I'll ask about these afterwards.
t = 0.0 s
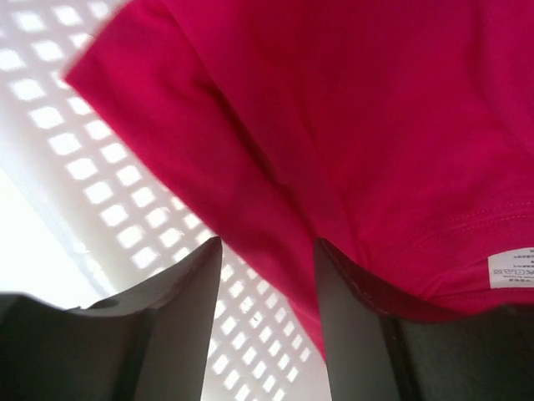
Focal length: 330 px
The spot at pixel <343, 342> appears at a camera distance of 3 in.
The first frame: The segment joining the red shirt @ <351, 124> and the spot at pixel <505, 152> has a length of 2 in.
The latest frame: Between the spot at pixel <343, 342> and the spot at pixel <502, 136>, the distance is 4 in.
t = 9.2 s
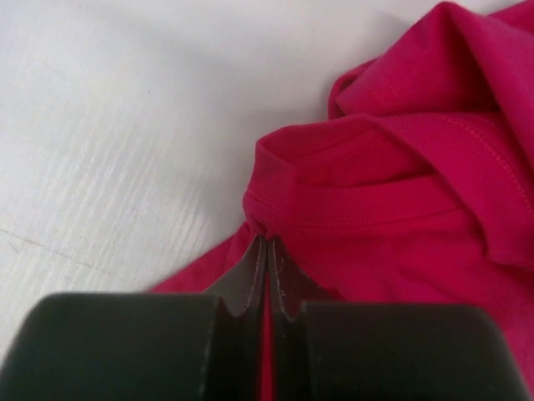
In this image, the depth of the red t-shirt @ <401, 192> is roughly 6 in.
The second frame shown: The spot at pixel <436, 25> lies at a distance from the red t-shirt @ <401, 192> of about 3 in.
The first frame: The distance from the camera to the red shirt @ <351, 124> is 5 in.
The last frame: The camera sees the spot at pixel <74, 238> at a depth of 7 in.
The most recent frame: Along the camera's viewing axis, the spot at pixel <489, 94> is 6 in out.
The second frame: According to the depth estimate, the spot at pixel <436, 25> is 6 in from the camera.
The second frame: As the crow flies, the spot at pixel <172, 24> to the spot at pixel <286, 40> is 2 in.
